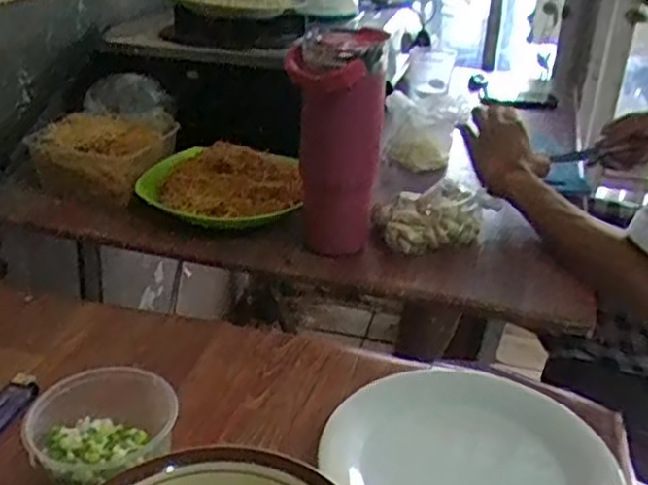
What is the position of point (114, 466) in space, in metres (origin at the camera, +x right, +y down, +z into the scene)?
(-0.133, 0.142, 0.450)

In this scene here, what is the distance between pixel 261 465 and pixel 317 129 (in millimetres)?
418

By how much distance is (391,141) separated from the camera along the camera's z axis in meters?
1.082

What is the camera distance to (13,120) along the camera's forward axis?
3.364ft

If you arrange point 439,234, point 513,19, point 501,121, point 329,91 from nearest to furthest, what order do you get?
1. point 329,91
2. point 439,234
3. point 501,121
4. point 513,19

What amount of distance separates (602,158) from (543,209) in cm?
37.6

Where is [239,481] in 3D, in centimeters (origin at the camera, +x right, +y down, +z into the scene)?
(-5.2, 14.7, 43.7)

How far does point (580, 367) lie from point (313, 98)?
62.3 centimetres

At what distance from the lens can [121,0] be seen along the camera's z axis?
1112 mm

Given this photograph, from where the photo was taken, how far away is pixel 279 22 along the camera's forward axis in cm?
108.9

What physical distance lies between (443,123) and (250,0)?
0.338m

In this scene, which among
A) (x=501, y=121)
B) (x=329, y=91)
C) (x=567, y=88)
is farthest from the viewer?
(x=567, y=88)

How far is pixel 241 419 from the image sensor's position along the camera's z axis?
0.556 m

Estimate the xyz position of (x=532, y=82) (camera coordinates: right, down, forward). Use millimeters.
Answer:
(485, -371, 1670)

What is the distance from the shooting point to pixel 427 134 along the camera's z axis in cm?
105.5

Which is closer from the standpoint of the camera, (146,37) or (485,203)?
(485,203)

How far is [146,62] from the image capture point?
108.1 centimetres

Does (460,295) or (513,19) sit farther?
(513,19)

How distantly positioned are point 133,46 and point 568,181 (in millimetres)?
680

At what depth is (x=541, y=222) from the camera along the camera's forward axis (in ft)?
2.952

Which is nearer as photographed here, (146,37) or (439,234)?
(439,234)

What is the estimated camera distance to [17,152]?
99.7cm

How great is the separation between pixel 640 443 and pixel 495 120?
21.51 inches
